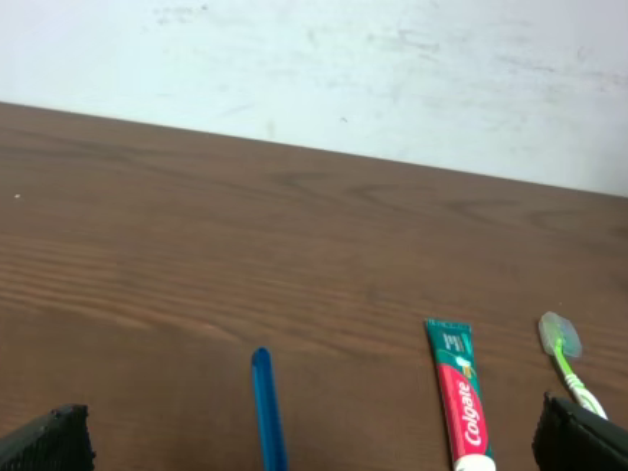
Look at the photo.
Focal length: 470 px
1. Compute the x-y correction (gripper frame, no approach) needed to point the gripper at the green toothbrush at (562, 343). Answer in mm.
193 mm to the right / 136 mm down
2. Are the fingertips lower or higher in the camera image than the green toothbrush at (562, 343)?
Lower
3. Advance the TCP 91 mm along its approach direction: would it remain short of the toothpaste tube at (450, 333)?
Yes
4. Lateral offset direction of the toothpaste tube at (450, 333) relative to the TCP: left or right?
Right
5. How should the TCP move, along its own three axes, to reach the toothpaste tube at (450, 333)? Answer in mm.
106 mm to the right / 125 mm down / 212 mm forward
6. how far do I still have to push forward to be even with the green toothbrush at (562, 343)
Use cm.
Approximately 21.4 cm
